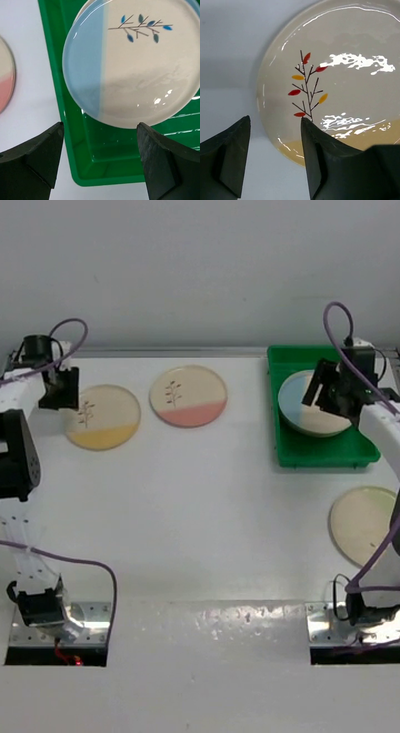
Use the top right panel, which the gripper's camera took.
Left or right: where is the yellow segment near (369, 137) relative to the jaws?
(A) right (B) left

A

How deep is the yellow segment near (369, 137) relative to the fingertips, in the gripper's pointing direction?

1.3 cm

